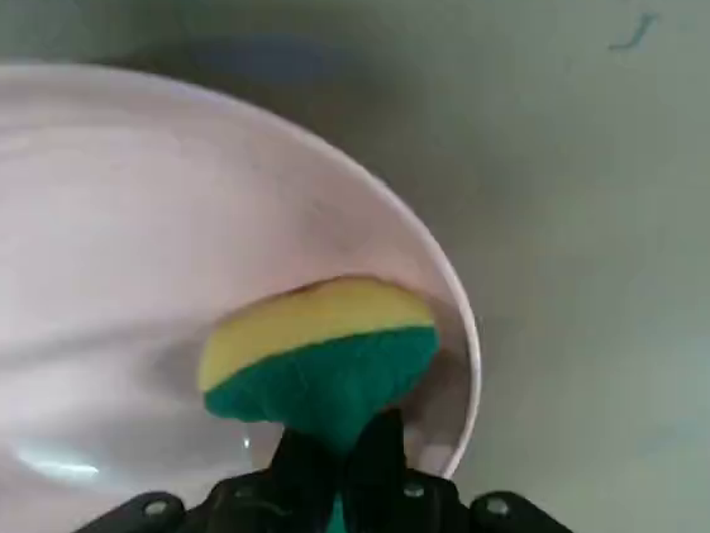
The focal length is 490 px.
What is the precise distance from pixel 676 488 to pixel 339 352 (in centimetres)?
21.3

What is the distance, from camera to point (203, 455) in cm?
17.5

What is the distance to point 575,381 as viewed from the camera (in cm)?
18.9

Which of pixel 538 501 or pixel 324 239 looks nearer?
pixel 324 239

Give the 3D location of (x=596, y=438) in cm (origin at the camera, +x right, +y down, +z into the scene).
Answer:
(10.6, 7.6, 20.7)

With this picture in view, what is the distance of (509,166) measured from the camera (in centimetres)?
14.3

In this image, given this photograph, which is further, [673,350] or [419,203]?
[673,350]

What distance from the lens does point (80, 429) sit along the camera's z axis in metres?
0.161

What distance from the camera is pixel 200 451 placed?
0.570ft

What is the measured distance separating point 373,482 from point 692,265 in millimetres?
141

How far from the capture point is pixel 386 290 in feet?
0.470

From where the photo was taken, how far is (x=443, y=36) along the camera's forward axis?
12.4 cm

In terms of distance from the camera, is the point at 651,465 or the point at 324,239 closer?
the point at 324,239

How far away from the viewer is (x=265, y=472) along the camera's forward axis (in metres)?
0.113

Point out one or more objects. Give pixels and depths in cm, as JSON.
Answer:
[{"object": "sponge", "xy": [329, 360], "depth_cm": 13.7}]

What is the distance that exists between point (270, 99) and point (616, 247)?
121 mm

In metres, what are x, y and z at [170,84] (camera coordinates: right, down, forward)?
(-0.036, -0.036, 0.098)

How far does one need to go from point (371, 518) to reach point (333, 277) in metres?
0.067
